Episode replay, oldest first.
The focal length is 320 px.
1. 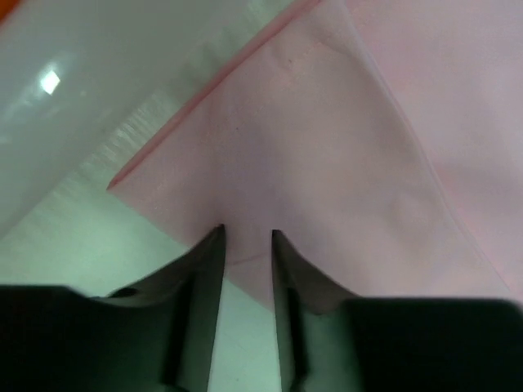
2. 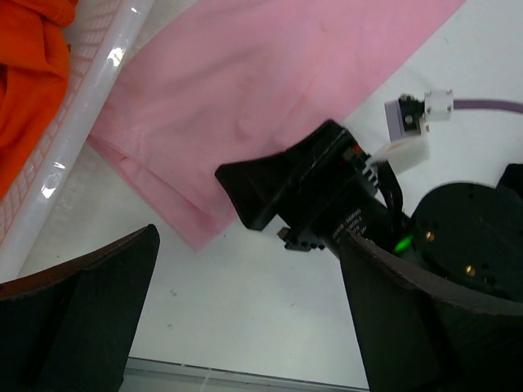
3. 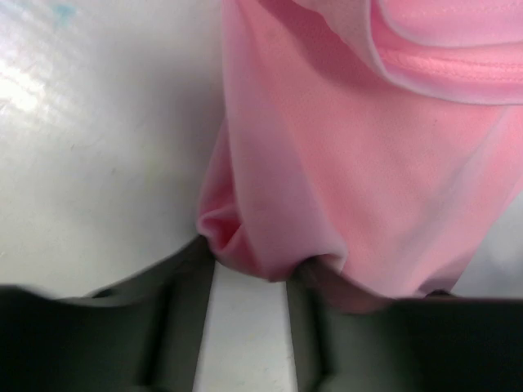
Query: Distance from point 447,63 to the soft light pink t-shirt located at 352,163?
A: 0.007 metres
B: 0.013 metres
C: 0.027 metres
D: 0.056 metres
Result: D
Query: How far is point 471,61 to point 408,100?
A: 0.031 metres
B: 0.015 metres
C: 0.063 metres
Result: A
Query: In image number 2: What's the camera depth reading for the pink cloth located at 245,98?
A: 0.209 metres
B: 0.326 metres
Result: B
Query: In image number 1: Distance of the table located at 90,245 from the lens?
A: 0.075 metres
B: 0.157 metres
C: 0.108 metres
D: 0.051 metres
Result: B
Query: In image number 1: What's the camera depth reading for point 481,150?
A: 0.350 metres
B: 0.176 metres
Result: B
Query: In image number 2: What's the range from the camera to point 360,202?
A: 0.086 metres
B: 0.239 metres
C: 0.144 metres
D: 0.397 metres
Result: B
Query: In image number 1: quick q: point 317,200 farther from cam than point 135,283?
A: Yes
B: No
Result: A
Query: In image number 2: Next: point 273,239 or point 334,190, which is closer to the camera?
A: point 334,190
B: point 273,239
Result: A
